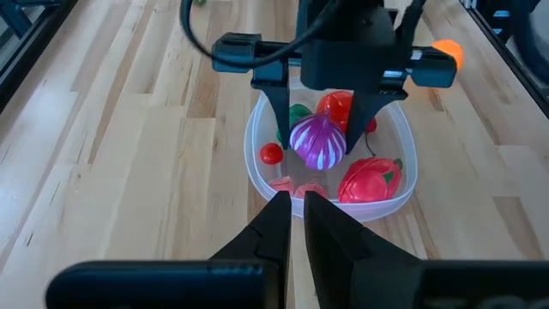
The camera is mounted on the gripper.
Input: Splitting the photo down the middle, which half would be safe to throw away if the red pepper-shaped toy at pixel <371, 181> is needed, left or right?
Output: left
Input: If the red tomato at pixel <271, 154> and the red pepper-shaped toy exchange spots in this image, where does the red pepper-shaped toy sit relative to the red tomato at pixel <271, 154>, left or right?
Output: left
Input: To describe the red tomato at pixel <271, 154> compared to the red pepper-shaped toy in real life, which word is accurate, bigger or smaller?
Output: smaller
